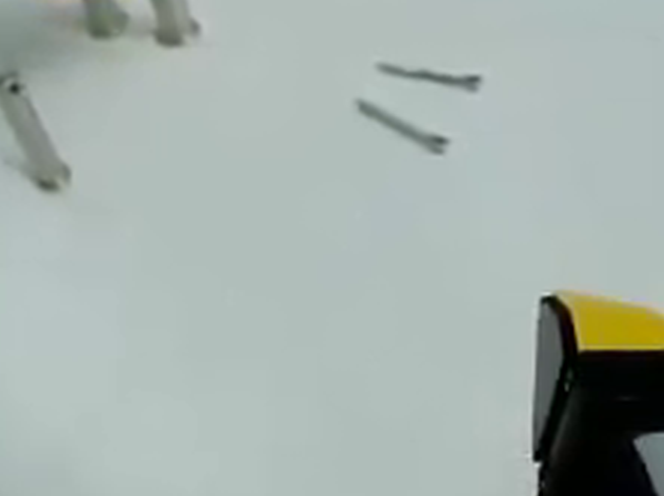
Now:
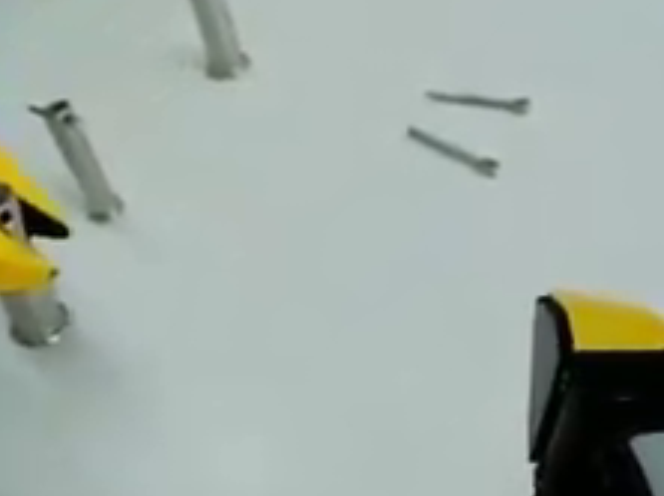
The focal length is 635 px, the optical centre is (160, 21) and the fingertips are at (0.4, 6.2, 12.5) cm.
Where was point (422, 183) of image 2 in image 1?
[371, 159]
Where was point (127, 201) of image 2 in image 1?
[74, 171]
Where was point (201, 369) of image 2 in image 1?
[152, 343]
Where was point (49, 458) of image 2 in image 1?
[7, 430]
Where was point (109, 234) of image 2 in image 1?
[57, 203]
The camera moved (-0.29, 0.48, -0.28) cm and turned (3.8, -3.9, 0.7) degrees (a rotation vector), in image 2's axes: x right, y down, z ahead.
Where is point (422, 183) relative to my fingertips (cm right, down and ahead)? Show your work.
Same point in image 1: (371, 159)
Lens distortion: too large to triangulate
Depth: about 24.3 cm
Right of the camera: about 10.9 cm
Down from the camera: about 6.8 cm
Offset = (right, down, depth) - fingertips = (10.9, 6.8, 24.3) - (0.4, 6.2, 12.5) = (10.5, 0.6, 11.8) cm
Between the fingers? no
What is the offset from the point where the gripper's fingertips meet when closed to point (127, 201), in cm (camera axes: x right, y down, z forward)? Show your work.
Same point in image 1: (74, 171)
Lens distortion: too large to triangulate
Depth: about 29.7 cm
Right of the camera: about -1.6 cm
Down from the camera: about 8.7 cm
Offset = (right, down, depth) - fingertips = (-1.6, 8.7, 29.7) - (0.4, 6.2, 12.5) = (-2.0, 2.5, 17.2) cm
Between the fingers? no
